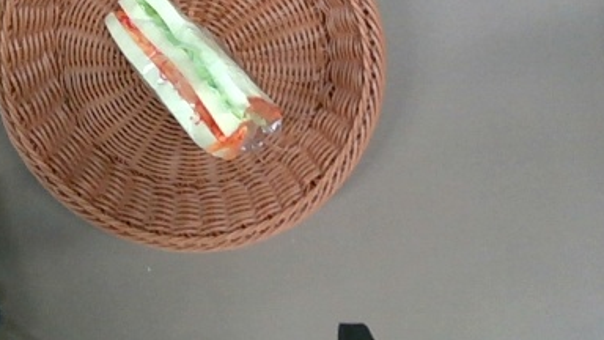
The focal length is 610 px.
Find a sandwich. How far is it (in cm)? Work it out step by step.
Location: (194, 73)
Opposite edges: (161, 100), (218, 46)
Size in pixels = √((218 - 161)² + (100 - 46)²) = 79 px
True size ≈ 5.4 cm
Depth = focal length × true size / size in pixels = 610 × 5.4 / 79 = 41.7 cm
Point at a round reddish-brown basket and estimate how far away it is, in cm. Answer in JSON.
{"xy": [57, 136], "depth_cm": 49.7}
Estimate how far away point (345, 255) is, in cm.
54.7
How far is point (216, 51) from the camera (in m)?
0.422
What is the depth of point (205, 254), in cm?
55.0
